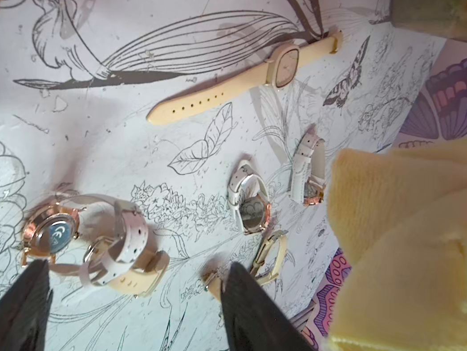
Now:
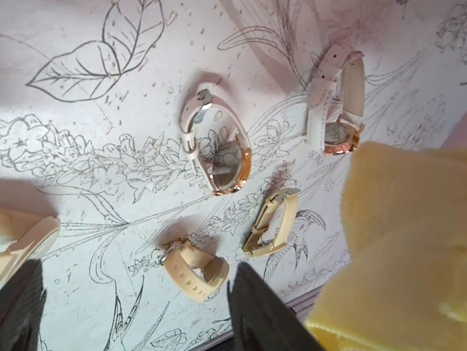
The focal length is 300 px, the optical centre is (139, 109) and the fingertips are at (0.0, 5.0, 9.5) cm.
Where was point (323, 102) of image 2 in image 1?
[303, 170]
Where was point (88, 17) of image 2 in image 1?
[201, 128]
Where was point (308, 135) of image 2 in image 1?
[291, 192]
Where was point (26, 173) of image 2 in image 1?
[151, 220]
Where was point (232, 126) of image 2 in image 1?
[254, 186]
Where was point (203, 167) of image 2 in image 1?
[240, 214]
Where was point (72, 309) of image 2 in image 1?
[143, 330]
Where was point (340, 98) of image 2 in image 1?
[310, 167]
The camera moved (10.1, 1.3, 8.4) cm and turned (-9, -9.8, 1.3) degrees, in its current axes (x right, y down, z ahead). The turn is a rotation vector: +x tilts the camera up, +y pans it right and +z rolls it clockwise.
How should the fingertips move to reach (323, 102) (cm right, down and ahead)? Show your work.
In image 1: (303, 170)
Lens distortion: small
Without the rotation = (303, 170) rotated by (9, 9.8, -1.3) degrees = (374, 122)
Shift in x = 374 - 323 = 51 px
Pixels from centre = 374 - 139 = 235 px
Depth = (focal length * move right - pixels from centre * move ahead) / shift = (300 * 10.1 - 235 * 8.4) / 51 = (3030 - 1974) / 51 = 1056 / 51 = 20.7 cm
Right of the camera: about 12.8 cm
Down from the camera: about -0.4 cm
From the fingertips = (right, down, depth) - fingertips = (12.8, -0.4, 20.7) - (0.0, 5.0, 9.5) = (12.8, -5.4, 11.2) cm
Is that point where the fingertips would close? no
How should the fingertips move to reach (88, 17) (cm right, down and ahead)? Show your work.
In image 1: (201, 128)
Lens distortion: small
Without the rotation = (201, 128) rotated by (9, 9.8, -1.3) degrees = (257, 78)
Shift in x = 257 - 88 = 169 px
Pixels from centre = 257 - 139 = 118 px
Depth = (focal length * move right - pixels from centre * move ahead) / shift = (300 * 10.1 - 118 * 8.4) / 169 = (3030 - 991.2) / 169 = 2038.8 / 169 = 12.1 cm
Right of the camera: about -2.0 cm
Down from the camera: about -3.4 cm
From the fingertips = (right, down, depth) - fingertips = (-2.0, -3.4, 12.1) - (0.0, 5.0, 9.5) = (-2.0, -8.4, 2.6) cm
Is that point where the fingertips would close? no
